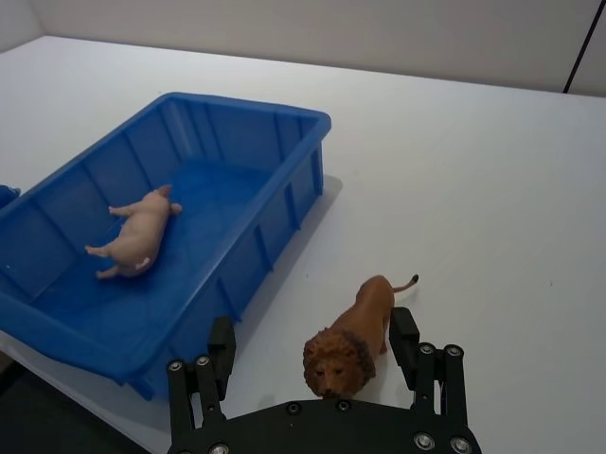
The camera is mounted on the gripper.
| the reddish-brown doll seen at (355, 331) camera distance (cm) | 18 |
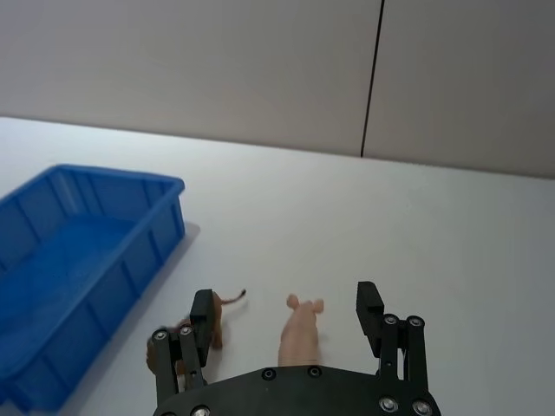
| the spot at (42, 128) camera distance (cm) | 68 |
